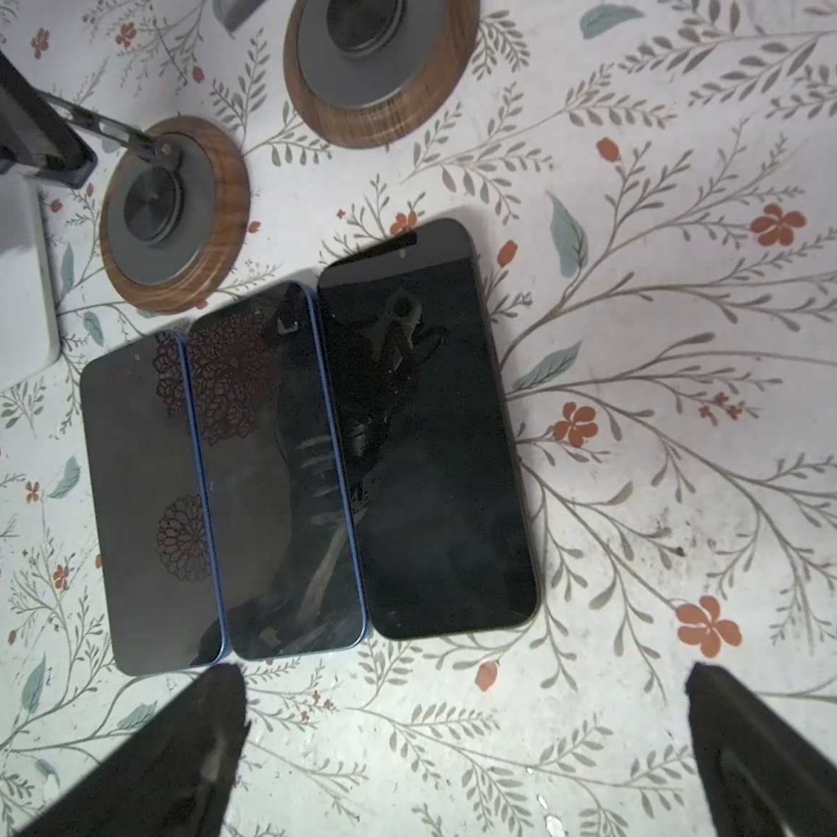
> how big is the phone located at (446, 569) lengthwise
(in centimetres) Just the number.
14.5
